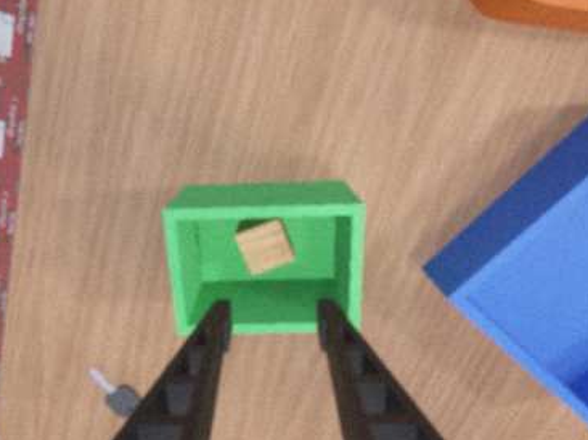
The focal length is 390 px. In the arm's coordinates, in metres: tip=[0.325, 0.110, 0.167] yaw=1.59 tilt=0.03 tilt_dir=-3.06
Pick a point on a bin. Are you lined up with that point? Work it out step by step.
Bin: at (278, 289)
Going straight down, the gripper lands at: (273, 245)
Error right in the image ~ 0.002 m
Error up in the image ~ -0.035 m
Image right, in the arm's axes = (cos(yaw), sin(yaw)) = (cos(1.59), sin(1.59)) = (-0.019, 1.000)
Image up, in the arm's axes = (-sin(yaw), cos(yaw)) = (-1.000, -0.019)
Move = error right * image right + error up * image up = 0.002 * (-0.019, 1.000) + (-0.035) * (-1.000, -0.019) = (0.035, 0.003) m
New position = tip + move = (0.325, 0.110) + (0.035, 0.003) = (0.360, 0.113) m
Length of the move = sqrt(0.035**2 + 0.003**2) = 0.035 m
Lined up (within 0.02 m)? 0.035 >= 0.02, so no
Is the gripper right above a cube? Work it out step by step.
Cube: at (264, 243)
Going straight down, the gripper lands at: (273, 245)
Error right in the image ~ -0.006 m
Error up in the image ~ 0.002 m
Image right, in the arm's axes = (cos(yaw), sin(yaw)) = (cos(1.59), sin(1.59)) = (-0.019, 1.000)
Image up, in the arm's axes = (-sin(yaw), cos(yaw)) = (-1.000, -0.019)
Move = error right * image right + error up * image up = -0.006 * (-0.019, 1.000) + 0.002 * (-1.000, -0.019) = (-0.002, -0.006) m
New position = tip + move = (0.325, 0.110) + (-0.002, -0.006) = (0.323, 0.104) m
Length of the move = sqrt((-0.002)**2 + (-0.006)**2) = 0.006 m
Lined up (within 0.02 m)? 0.006 < 0.02, so yes
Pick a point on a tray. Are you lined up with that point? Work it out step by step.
Tray: at (582, 267)
Going straight down, the gripper lands at: (273, 245)
Error right in the image ~ 0.202 m
Error up in the image ~ -0.029 m
Image right, in the arm's axes = (cos(yaw), sin(yaw)) = (cos(1.59), sin(1.59)) = (-0.019, 1.000)
Image up, in the arm's axes = (-sin(yaw), cos(yaw)) = (-1.000, -0.019)
Move = error right * image right + error up * image up = 0.202 * (-0.019, 1.000) + (-0.029) * (-1.000, -0.019) = (0.025, 0.203) m
New position = tip + move = (0.325, 0.110) + (0.025, 0.203) = (0.350, 0.313) m
Length of the move = sqrt(0.025**2 + 0.203**2) = 0.205 m
Lined up (within 0.02 m)? 0.205 >= 0.02, so no
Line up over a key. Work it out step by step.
Key: at (118, 395)
Going straight down, the gripper lands at: (273, 245)
Error right in the image ~ -0.120 m
Error up in the image ~ -0.131 m
Image right, in the arm's axes = (cos(yaw), sin(yaw)) = (cos(1.59), sin(1.59)) = (-0.019, 1.000)
Image up, in the arm's axes = (-sin(yaw), cos(yaw)) = (-1.000, -0.019)
Move = error right * image right + error up * image up = -0.120 * (-0.019, 1.000) + (-0.131) * (-1.000, -0.019) = (0.133, -0.118) m
New position = tip + move = (0.325, 0.110) + (0.133, -0.118) = (0.458, -0.008) m
Length of the move = sqrt(0.133**2 + (-0.118)**2) = 0.178 m
Lined up before the move (within 0.02 m)? 0.178 >= 0.02, so no
